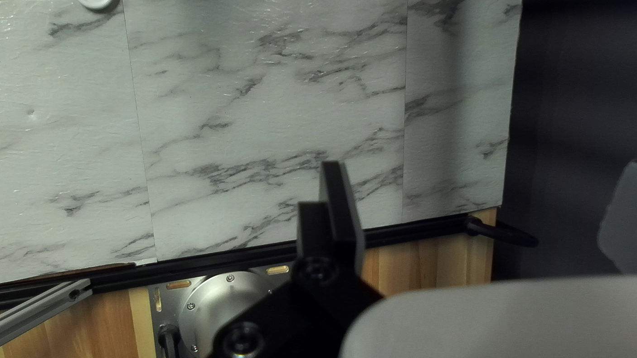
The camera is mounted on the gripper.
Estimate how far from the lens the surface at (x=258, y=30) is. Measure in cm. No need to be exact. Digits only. 51
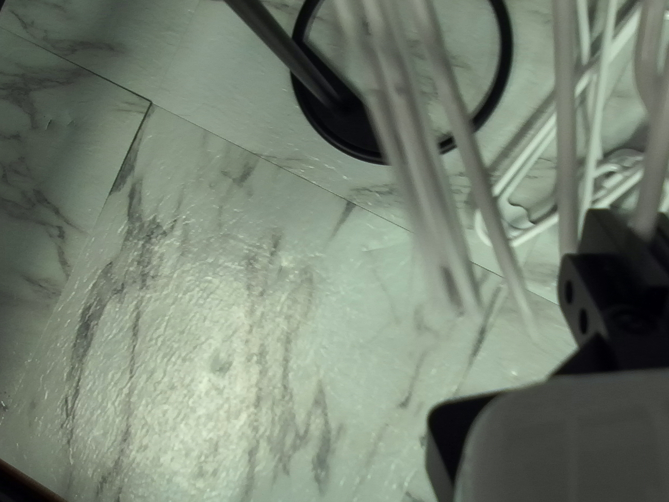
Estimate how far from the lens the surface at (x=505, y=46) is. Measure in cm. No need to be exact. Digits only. 39
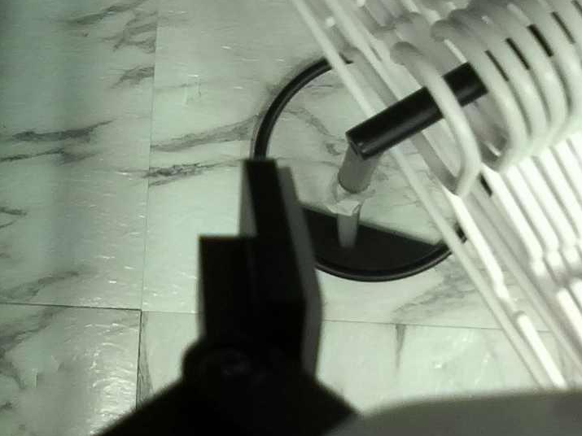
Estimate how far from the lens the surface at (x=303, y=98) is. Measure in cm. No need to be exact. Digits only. 63
